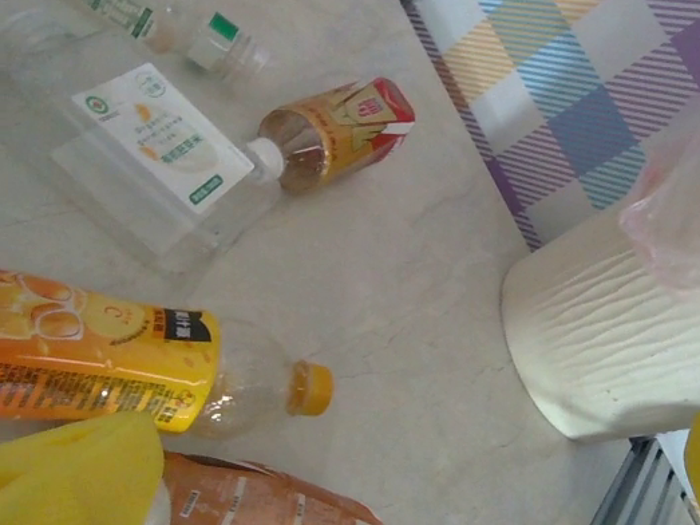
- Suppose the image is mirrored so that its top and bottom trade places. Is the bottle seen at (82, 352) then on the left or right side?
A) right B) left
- B) left
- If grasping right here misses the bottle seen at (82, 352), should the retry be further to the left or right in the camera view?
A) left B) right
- A) left
